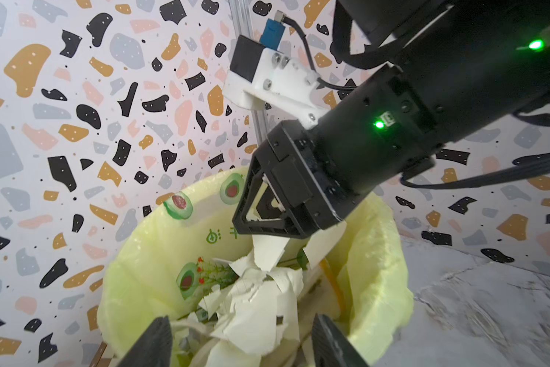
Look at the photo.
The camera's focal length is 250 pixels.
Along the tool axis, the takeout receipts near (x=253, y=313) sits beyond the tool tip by four inches.
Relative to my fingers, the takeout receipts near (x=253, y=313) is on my right.
